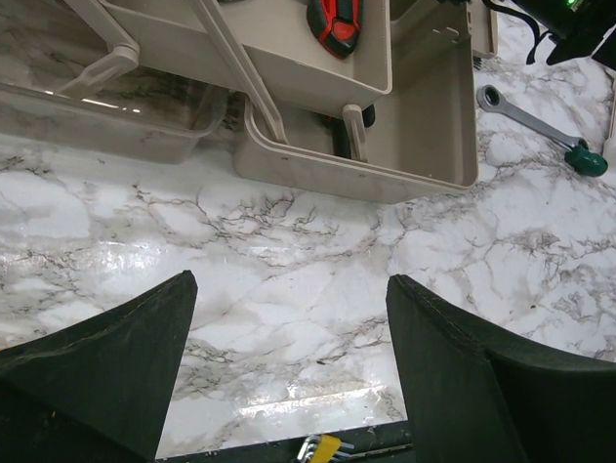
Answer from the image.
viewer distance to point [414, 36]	17.4 in.
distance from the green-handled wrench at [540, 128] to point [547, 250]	7.4 in.
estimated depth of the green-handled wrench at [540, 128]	22.5 in.
